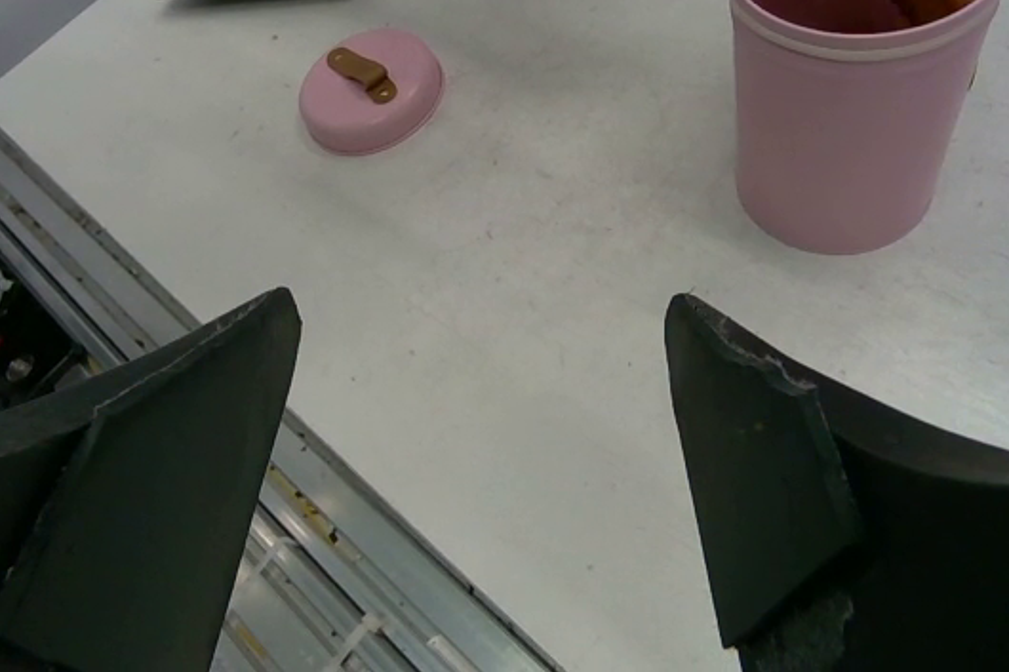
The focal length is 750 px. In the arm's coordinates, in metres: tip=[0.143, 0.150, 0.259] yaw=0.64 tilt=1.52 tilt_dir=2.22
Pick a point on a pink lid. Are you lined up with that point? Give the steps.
Pink lid: at (372, 88)
Going straight down, the gripper lands at: (636, 569)
Offset right in the image ~ -0.151 m
Offset up in the image ~ 0.316 m
Image right, in the arm's axes = (cos(yaw), sin(yaw)) = (cos(0.64), sin(0.64)) = (0.802, 0.597)
Image up, in the arm's axes = (-sin(yaw), cos(yaw)) = (-0.597, 0.802)
Move = offset right * image right + offset up * image up = -0.151 * (0.802, 0.597) + 0.316 * (-0.597, 0.802) = (-0.310, 0.163) m
Target = tip + move = (0.143, 0.150) + (-0.310, 0.163) = (-0.167, 0.313) m
Distance to move = sqrt((-0.310)**2 + 0.163**2) = 0.350 m
Lined up (within 0.02 m)? 0.350 >= 0.02, so no
